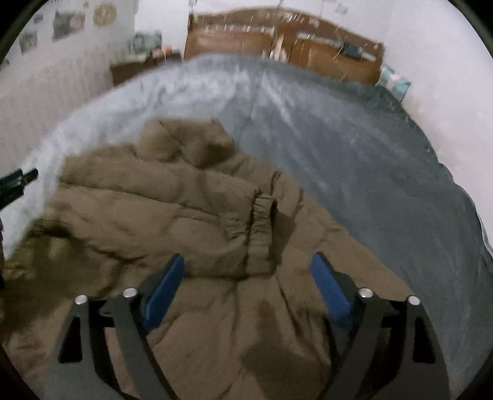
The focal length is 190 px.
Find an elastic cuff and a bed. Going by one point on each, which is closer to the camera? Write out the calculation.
Elastic cuff: at (262, 222), depth ≈ 21.4 cm
Bed: at (354, 160), depth ≈ 41.9 cm
Depths: 21.4 < 41.9
Answer: elastic cuff
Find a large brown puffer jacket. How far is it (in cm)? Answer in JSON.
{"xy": [191, 215], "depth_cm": 21.9}
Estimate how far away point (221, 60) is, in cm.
95.4
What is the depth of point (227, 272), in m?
0.192
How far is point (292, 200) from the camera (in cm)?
27.3
